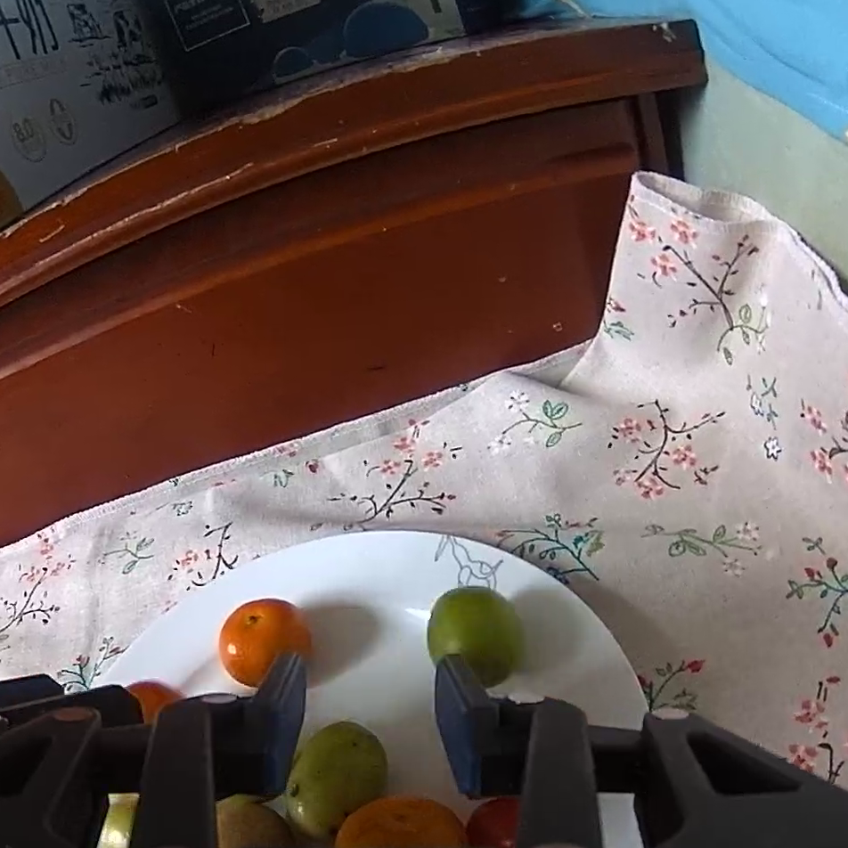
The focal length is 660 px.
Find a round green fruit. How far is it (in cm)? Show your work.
Location: (476, 634)
Endpoints: (431, 611), (524, 654)
Size in the image = √((524 - 431)² + (654 - 611)²) = 102 px
Actual size ≈ 3.2 cm
Distance = focal length × actual size / size in the image = 660 × 3.2 / 102 = 20.7 cm
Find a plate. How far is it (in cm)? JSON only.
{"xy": [372, 574], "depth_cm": 25.0}
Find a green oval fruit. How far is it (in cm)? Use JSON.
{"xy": [336, 774], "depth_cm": 17.6}
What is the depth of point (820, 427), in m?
0.183
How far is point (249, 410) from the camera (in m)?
0.317
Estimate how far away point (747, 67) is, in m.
0.167
